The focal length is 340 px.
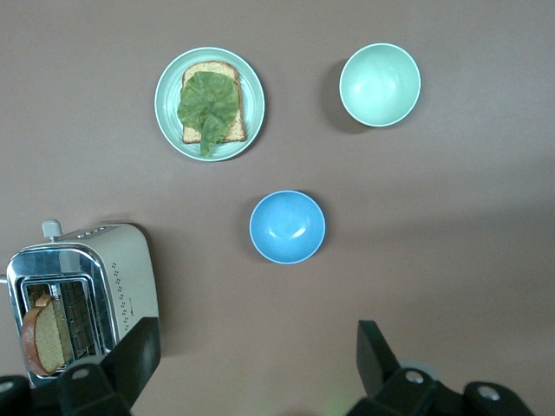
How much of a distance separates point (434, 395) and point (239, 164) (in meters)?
0.579

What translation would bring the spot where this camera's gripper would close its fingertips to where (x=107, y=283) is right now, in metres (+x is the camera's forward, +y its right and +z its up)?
(0.342, -0.252, -0.047)

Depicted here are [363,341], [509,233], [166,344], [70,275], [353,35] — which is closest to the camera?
[363,341]

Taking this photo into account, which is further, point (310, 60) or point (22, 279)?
point (310, 60)

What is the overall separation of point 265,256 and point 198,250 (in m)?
0.144

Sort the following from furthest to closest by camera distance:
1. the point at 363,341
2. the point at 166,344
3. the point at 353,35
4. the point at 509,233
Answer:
the point at 166,344, the point at 509,233, the point at 353,35, the point at 363,341

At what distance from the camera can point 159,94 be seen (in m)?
0.610

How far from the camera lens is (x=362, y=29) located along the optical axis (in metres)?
0.601

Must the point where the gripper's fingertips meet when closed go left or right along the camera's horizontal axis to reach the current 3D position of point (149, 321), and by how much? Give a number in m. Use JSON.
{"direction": "left", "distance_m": 0.045}

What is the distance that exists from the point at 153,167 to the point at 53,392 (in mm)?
593

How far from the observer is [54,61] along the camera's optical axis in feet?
2.048

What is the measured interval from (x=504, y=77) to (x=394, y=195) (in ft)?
0.942

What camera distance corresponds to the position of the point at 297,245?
2.106 ft

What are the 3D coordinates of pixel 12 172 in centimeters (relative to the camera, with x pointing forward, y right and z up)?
(65.8, -52.9, 7.8)

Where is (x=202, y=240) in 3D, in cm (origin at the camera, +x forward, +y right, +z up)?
(66.9, -15.5, -5.7)

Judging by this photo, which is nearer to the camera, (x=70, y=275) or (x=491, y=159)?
(x=70, y=275)

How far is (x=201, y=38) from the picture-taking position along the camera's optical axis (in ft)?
2.005

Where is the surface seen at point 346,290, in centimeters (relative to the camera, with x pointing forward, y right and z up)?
(67.5, 13.3, -15.9)

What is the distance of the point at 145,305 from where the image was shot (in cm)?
61.7

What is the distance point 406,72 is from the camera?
0.574 meters

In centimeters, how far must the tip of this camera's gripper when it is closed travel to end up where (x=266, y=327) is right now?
55.6

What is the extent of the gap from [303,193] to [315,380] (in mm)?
399

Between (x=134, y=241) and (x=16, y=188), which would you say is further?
(x=16, y=188)

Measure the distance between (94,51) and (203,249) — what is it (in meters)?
0.423

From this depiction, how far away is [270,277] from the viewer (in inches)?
26.64

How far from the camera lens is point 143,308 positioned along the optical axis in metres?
0.608

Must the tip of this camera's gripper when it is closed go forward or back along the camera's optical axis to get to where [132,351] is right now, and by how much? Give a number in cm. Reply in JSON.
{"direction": "back", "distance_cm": 4.0}
